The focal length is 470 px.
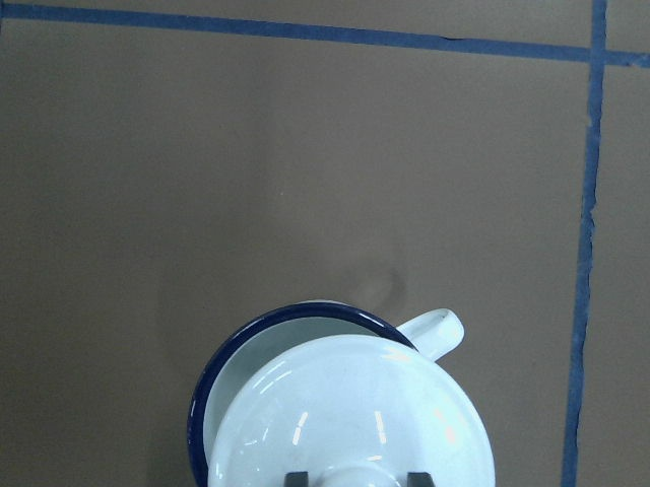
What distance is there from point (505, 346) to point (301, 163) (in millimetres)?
174

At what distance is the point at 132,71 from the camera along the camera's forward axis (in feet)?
1.00

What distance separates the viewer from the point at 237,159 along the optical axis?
0.996 ft

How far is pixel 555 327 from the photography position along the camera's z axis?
0.982 ft

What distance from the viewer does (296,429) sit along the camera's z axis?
16.5 centimetres

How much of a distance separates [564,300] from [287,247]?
17.9 cm

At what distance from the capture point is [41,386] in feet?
0.98

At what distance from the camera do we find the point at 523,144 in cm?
30.4

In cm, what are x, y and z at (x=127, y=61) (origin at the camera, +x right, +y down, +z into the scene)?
(-12.9, -12.0, 30.6)

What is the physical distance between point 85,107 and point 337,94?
16.3cm

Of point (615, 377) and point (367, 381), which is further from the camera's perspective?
point (615, 377)

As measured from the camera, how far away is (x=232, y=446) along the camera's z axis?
166 millimetres

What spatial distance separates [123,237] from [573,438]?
312mm

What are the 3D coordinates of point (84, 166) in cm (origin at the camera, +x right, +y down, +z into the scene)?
(-15.5, -5.1, 30.3)

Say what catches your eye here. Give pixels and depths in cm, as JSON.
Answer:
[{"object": "round white lid", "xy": [346, 417], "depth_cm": 16.5}]

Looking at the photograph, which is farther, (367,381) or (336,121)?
(336,121)

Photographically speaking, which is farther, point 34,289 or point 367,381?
point 34,289

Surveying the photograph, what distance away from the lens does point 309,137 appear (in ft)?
1.00
